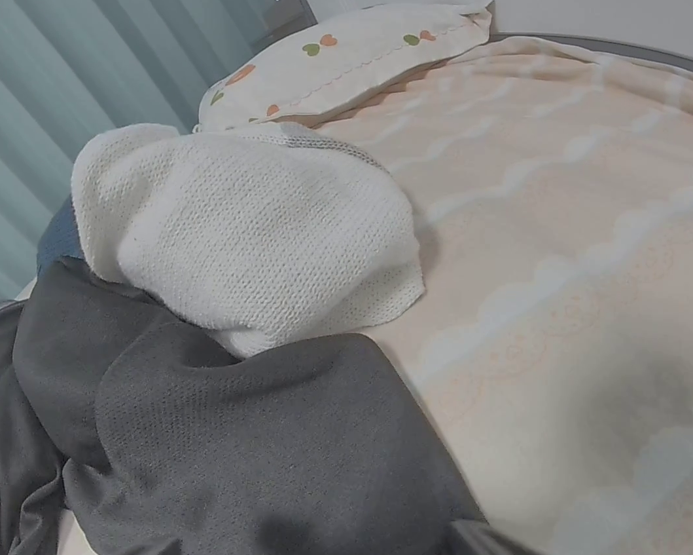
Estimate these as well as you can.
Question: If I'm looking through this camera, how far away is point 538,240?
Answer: About 15.5 cm.

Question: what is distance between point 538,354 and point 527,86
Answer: 31.9 cm

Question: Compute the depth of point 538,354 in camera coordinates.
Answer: It's about 11.3 cm away.

